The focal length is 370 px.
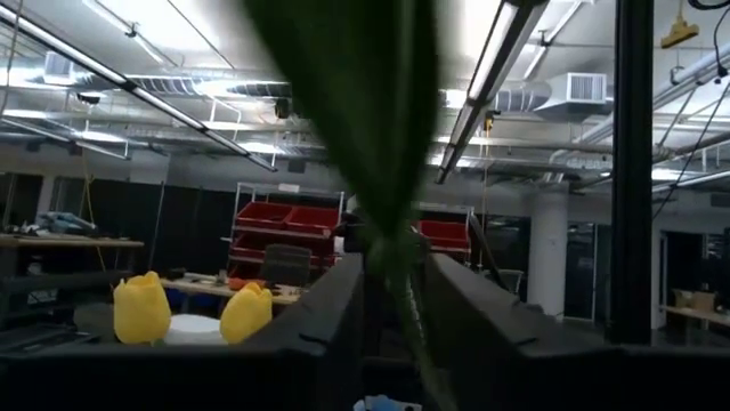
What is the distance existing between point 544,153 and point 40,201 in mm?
6119

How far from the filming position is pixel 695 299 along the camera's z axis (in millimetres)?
3632

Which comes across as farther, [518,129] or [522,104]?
[518,129]

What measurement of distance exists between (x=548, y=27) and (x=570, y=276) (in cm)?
329.5

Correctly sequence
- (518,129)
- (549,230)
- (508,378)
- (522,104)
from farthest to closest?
1. (549,230)
2. (518,129)
3. (522,104)
4. (508,378)

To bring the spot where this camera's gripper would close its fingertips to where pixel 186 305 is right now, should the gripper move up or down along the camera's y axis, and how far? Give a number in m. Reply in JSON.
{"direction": "down", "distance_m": 0.745}

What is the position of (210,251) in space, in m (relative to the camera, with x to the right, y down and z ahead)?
(-1.670, 0.459, 3.909)

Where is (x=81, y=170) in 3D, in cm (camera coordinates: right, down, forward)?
(-361.6, -47.7, 461.5)

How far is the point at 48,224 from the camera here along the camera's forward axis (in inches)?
128.97

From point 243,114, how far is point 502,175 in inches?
136.15

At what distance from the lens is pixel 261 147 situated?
4.748 metres

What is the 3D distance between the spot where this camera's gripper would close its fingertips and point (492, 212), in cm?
509.9

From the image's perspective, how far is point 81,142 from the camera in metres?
4.689

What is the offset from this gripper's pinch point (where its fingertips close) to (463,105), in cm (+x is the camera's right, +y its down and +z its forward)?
(73.0, -81.2, 273.6)

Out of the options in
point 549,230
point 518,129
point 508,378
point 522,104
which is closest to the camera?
point 508,378

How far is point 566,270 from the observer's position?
4.889 meters

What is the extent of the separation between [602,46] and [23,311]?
5.058 m

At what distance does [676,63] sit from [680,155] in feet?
4.267

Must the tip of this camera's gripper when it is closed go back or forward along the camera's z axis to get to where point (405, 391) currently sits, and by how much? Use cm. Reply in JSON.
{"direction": "forward", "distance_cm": 15.6}

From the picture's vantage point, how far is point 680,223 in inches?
184.77

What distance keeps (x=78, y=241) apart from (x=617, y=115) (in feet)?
12.121

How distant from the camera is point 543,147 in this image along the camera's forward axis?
4.296m

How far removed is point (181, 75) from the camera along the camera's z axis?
12.505 feet

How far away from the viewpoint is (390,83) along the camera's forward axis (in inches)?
3.17

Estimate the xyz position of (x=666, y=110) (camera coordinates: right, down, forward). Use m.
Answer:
(2.973, -0.976, 3.629)

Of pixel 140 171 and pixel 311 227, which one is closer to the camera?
pixel 311 227

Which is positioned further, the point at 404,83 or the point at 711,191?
the point at 711,191
